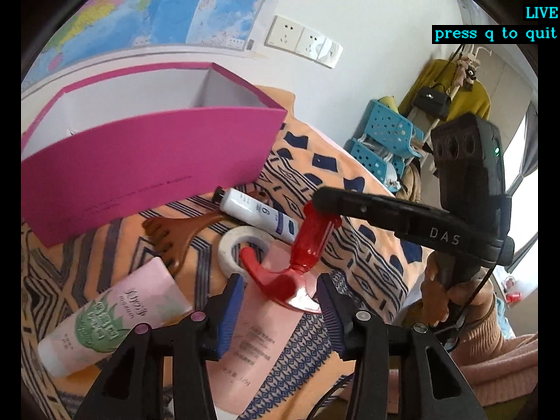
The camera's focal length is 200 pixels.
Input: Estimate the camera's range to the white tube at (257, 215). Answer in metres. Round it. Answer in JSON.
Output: {"result_m": 0.19}
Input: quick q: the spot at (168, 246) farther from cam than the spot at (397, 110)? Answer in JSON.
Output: {"result": false}
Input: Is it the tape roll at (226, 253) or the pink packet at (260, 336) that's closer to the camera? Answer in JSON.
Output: {"result": "pink packet"}
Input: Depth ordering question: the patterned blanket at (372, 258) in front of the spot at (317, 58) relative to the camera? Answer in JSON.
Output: {"result": true}
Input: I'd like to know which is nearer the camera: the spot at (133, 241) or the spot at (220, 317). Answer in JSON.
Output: {"result": "spot at (220, 317)"}
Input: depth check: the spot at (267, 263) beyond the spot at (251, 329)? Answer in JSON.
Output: {"result": true}
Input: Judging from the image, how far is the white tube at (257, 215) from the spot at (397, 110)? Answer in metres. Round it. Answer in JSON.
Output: {"result_m": 0.83}
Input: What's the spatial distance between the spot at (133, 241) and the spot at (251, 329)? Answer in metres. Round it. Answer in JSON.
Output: {"result_m": 0.13}
